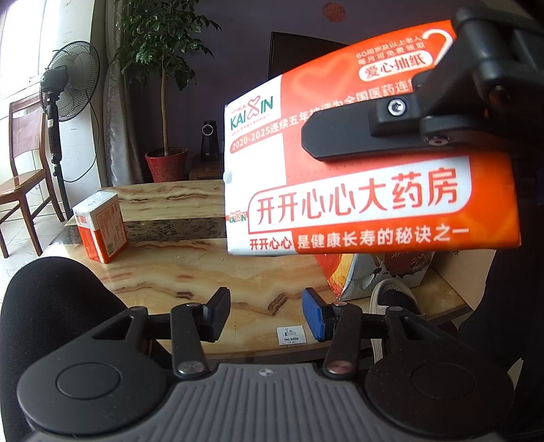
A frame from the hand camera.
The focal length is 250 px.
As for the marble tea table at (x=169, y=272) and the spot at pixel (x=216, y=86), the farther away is the spot at pixel (x=216, y=86).
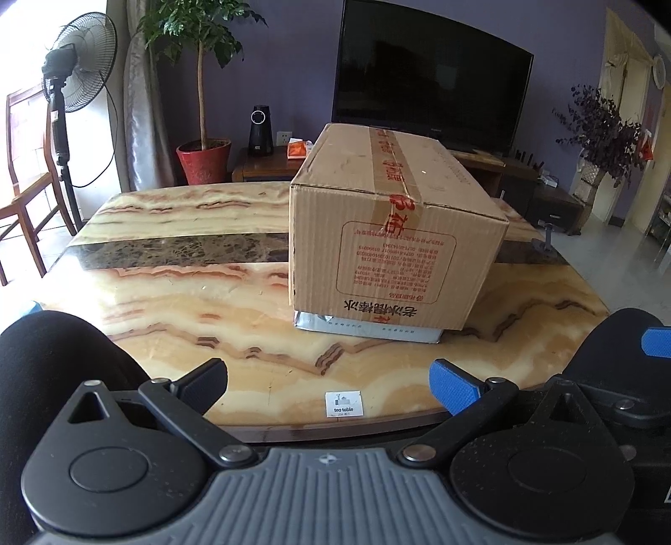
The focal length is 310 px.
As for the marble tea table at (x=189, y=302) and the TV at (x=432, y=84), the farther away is the TV.
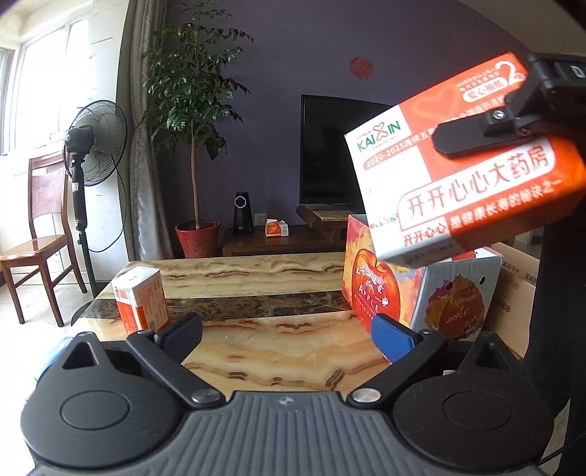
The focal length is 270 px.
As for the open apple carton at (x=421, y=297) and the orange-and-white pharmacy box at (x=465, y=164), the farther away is the open apple carton.
